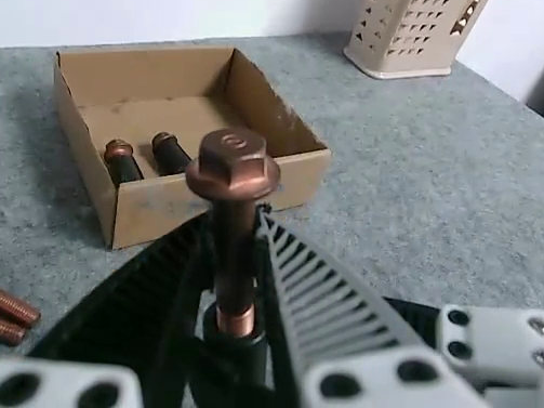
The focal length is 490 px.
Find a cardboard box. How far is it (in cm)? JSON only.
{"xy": [187, 93], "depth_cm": 44.8}
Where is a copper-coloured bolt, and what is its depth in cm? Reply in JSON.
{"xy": [233, 174], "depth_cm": 10.8}
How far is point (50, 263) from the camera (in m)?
0.281
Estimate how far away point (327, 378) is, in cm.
7.0
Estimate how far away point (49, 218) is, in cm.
30.8
